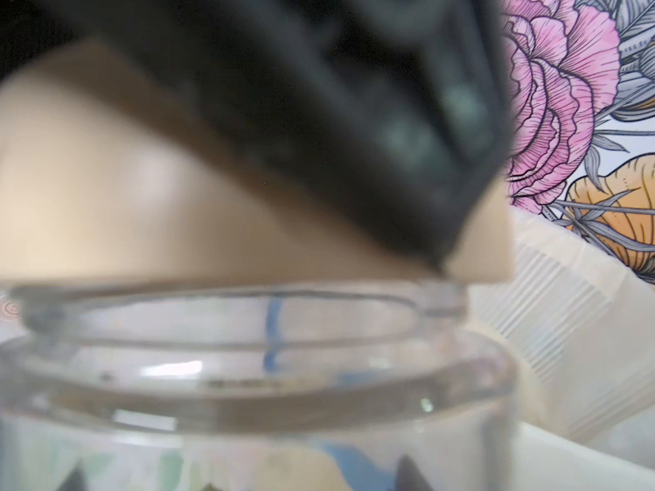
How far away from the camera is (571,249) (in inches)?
14.51

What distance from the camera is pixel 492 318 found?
0.403 m

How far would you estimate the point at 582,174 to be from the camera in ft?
1.618

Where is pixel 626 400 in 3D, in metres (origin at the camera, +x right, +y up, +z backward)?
(0.194, -0.099, -0.286)

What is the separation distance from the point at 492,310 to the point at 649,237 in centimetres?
20.1

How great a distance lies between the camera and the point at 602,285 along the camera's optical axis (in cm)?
34.5

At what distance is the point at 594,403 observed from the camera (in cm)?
30.2

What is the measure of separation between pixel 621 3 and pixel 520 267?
264mm

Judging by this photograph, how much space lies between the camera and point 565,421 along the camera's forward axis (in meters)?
0.314

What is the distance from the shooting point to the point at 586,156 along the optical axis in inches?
19.20

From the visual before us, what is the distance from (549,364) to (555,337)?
0.022m

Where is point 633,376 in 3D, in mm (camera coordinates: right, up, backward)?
(200, -86, -292)

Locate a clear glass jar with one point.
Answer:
[241,423]

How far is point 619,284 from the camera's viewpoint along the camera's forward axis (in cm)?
33.5

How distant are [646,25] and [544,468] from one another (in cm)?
44.7
